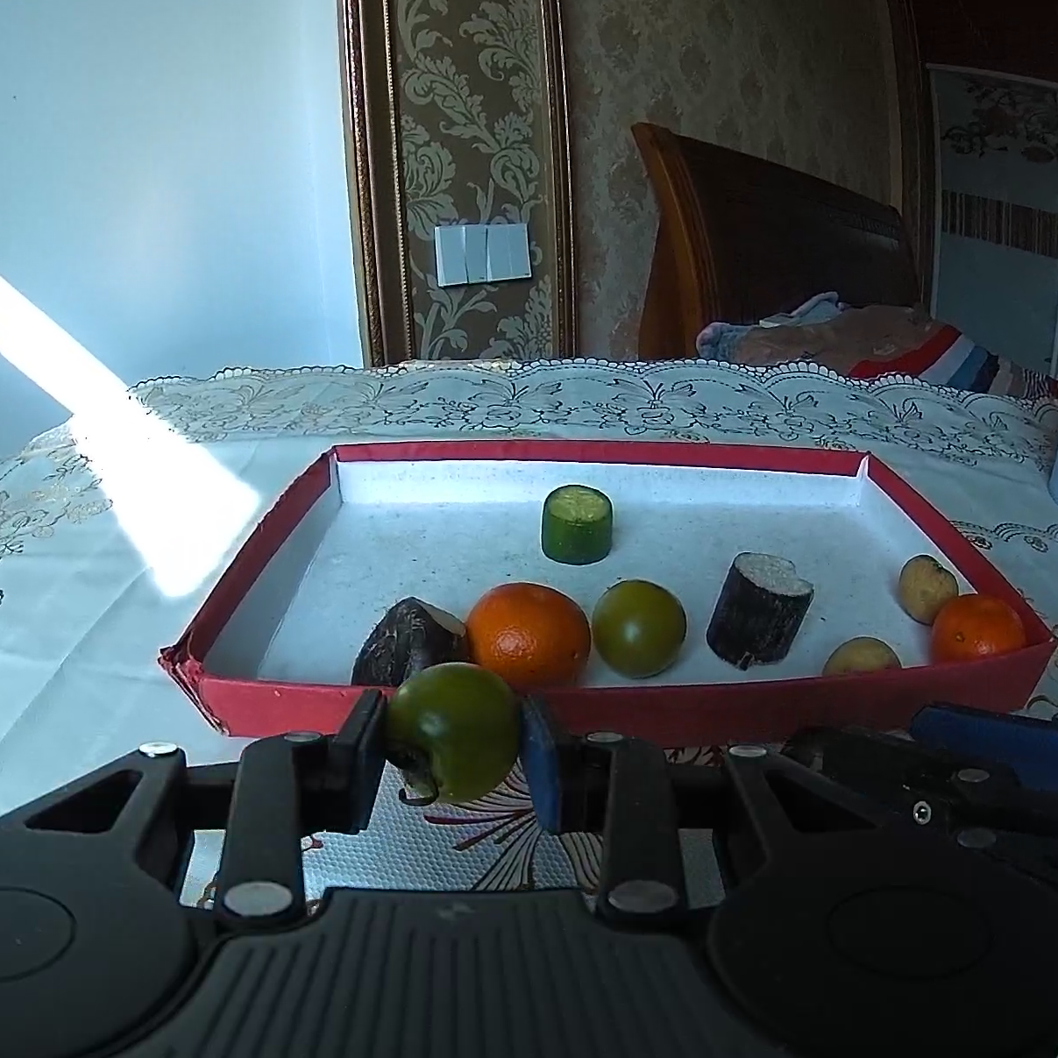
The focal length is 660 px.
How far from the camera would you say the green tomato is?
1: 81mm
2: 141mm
2
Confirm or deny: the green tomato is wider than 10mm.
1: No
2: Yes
2
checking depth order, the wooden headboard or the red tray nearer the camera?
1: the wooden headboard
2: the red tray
2
